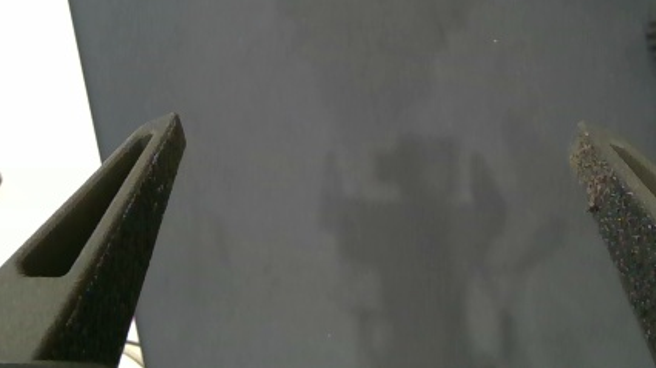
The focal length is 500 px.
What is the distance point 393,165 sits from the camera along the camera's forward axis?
370 millimetres

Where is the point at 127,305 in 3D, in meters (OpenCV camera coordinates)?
(-0.036, 0.022, 0.092)

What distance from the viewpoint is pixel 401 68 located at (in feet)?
1.178

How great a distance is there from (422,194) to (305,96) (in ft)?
0.373

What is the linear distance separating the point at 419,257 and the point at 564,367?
0.130 metres

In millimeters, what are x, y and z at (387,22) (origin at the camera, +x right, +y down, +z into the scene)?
(43, -118, 356)

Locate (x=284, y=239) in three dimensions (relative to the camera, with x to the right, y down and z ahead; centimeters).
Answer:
(-3.4, 4.2, 39.0)

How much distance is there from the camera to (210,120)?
386 millimetres

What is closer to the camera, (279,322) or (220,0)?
(220,0)

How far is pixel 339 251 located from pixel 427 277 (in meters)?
0.068

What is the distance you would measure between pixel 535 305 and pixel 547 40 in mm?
190

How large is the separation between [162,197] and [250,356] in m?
0.323

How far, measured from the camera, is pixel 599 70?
33.7 centimetres

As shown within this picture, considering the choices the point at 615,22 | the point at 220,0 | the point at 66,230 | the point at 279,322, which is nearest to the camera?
the point at 66,230

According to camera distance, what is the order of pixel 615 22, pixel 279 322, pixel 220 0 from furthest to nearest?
pixel 279 322 → pixel 220 0 → pixel 615 22

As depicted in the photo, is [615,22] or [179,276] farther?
[179,276]

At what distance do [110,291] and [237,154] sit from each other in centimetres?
30.7

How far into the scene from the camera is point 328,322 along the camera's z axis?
39.3 centimetres

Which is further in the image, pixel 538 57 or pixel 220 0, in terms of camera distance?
pixel 220 0

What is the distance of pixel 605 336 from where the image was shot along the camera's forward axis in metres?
0.361

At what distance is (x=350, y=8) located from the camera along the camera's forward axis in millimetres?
358

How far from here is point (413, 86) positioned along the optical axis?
36.0cm

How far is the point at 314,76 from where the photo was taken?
369mm
